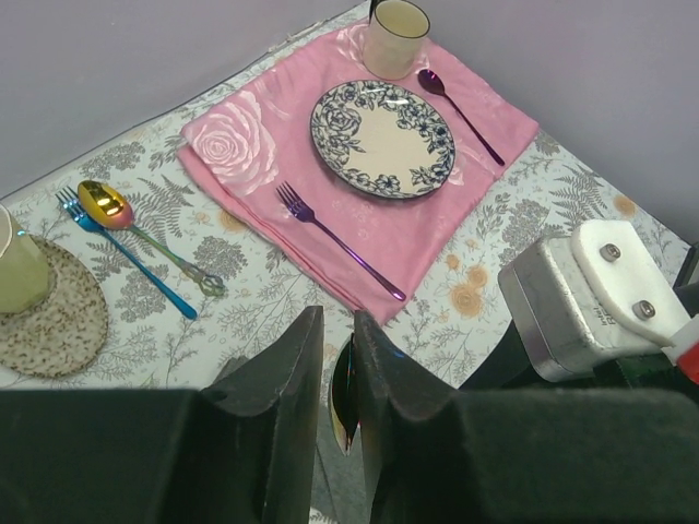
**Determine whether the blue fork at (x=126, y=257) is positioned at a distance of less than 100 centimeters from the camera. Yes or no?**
yes

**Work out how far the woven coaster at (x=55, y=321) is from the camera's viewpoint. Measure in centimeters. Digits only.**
43.7

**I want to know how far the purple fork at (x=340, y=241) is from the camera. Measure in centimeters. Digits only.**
54.9

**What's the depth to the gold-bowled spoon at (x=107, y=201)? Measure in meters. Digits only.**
0.484

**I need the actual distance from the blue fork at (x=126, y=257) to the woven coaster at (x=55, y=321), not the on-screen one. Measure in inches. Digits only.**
3.8

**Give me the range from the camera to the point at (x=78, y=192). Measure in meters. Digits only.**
0.481

